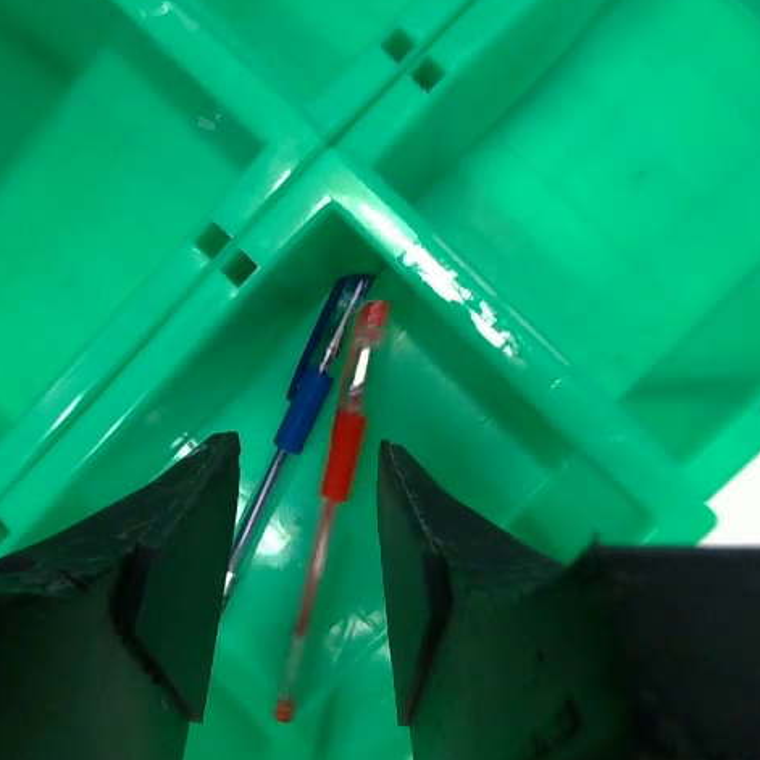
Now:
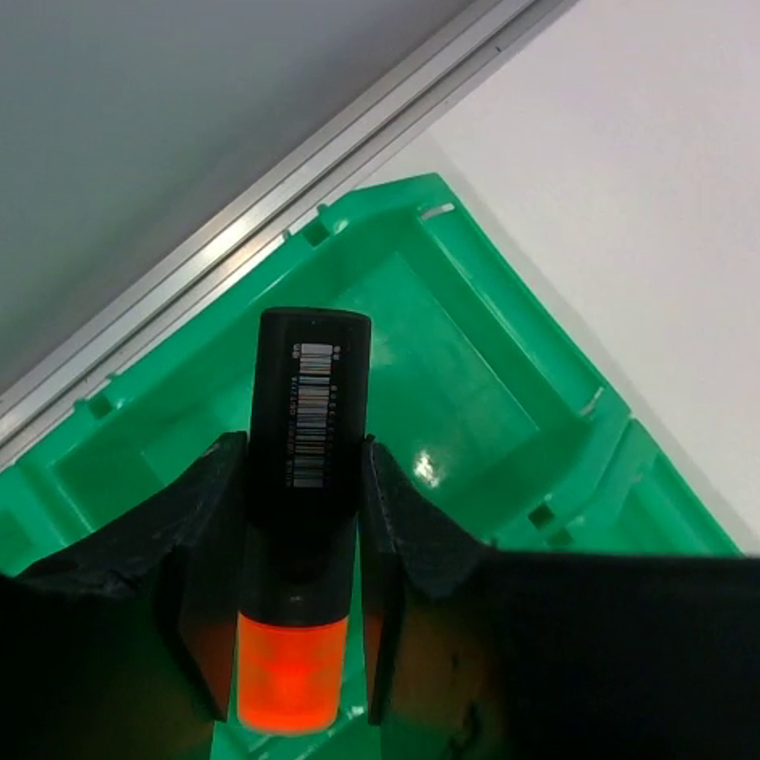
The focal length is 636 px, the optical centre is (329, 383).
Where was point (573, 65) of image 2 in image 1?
out of view
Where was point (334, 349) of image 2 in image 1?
moved
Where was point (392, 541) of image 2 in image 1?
on the gripper
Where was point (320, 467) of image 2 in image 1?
moved
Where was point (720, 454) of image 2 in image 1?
out of view
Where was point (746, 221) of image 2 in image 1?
out of view
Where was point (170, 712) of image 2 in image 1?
on the gripper
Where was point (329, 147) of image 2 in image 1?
out of view
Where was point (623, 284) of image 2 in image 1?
out of view
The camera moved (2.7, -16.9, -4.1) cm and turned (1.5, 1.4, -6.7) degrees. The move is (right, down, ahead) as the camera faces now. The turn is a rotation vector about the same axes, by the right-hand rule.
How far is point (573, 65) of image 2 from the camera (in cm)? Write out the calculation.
Match in image 1: out of view, so can't triangulate
Depth by eye ~ 27.6 cm
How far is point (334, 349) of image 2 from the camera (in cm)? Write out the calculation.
Match in image 1: it moved, so can't triangulate
Depth by eye ~ 13.3 cm
